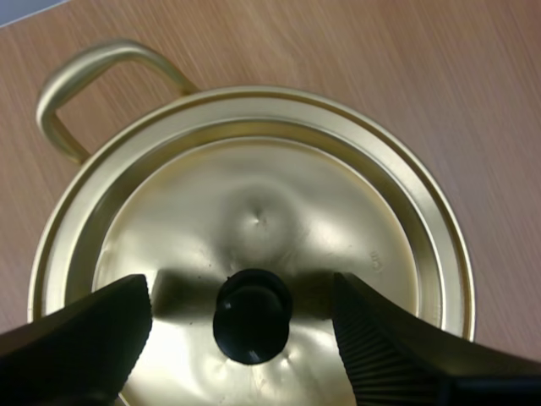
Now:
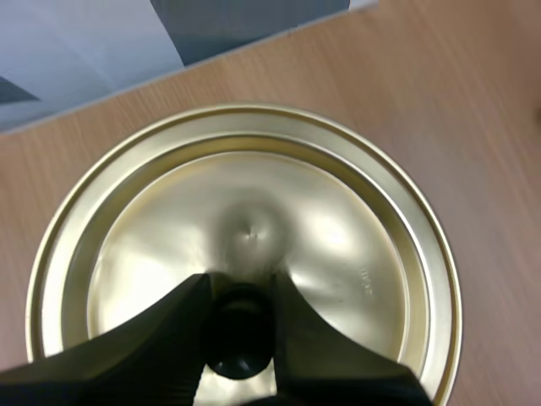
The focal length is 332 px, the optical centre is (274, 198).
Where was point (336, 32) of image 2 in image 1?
out of view
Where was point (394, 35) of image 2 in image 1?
out of view
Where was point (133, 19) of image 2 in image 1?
out of view
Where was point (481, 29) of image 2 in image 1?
out of view
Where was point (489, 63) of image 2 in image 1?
out of view
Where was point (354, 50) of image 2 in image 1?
out of view
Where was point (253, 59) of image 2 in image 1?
out of view
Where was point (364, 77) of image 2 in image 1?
out of view
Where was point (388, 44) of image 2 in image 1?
out of view
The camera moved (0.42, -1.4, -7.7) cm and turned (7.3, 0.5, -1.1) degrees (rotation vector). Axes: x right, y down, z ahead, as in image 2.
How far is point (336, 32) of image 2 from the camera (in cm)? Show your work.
In image 1: out of view, so can't triangulate
Depth ~ 32.5 cm
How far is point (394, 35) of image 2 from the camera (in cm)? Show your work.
In image 1: out of view, so can't triangulate
Depth ~ 33.0 cm
